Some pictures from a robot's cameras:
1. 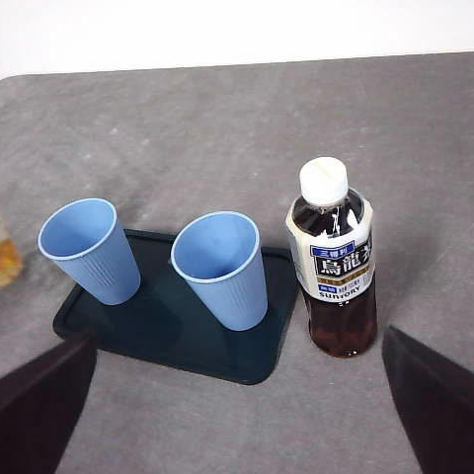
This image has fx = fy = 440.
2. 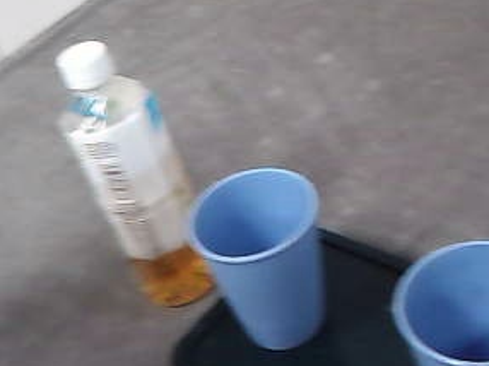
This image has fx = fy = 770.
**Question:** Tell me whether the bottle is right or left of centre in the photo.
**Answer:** left

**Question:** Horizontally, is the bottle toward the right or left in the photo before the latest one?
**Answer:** right

